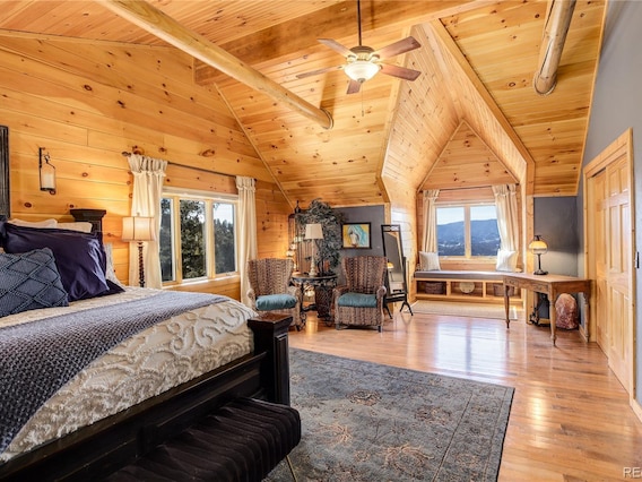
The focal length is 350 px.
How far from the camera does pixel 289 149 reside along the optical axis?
5621mm

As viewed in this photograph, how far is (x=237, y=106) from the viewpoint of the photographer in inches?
206

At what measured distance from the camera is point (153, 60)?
423 centimetres

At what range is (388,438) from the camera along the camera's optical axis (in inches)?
90.4

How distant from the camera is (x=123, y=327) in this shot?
1621mm

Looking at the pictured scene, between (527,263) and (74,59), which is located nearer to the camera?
(74,59)

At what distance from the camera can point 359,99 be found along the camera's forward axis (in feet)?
14.9

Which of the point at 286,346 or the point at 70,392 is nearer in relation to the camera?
the point at 70,392

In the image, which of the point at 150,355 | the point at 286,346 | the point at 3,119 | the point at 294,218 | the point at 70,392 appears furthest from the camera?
the point at 294,218

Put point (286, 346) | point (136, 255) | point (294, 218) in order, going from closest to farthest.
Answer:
point (286, 346) < point (136, 255) < point (294, 218)

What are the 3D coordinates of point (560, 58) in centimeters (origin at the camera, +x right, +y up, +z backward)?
(217, 165, -312)

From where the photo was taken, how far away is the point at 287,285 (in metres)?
5.13

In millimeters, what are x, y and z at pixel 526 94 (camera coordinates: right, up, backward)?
(2227, 1585, -3752)

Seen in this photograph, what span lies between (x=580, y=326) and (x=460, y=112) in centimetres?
385

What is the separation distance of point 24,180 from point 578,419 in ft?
15.7

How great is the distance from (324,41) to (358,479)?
9.42ft

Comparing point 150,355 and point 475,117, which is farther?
point 475,117

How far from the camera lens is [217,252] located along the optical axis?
538 cm

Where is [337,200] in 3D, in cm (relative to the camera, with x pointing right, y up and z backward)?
(30, 71, -629)

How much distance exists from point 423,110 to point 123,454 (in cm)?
513

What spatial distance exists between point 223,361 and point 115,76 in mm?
3461

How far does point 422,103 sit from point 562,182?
7.11ft

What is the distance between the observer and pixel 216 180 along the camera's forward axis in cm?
518
